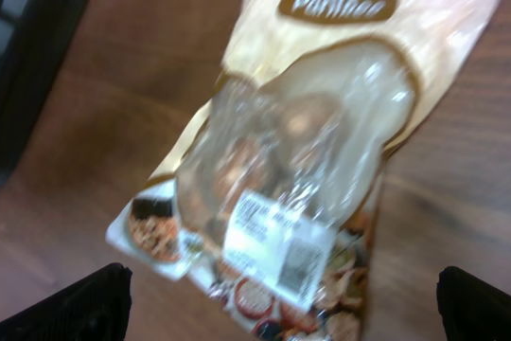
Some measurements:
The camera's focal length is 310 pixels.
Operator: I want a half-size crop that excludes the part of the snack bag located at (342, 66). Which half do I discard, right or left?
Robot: Right
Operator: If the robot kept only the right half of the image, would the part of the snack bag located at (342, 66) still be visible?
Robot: Yes
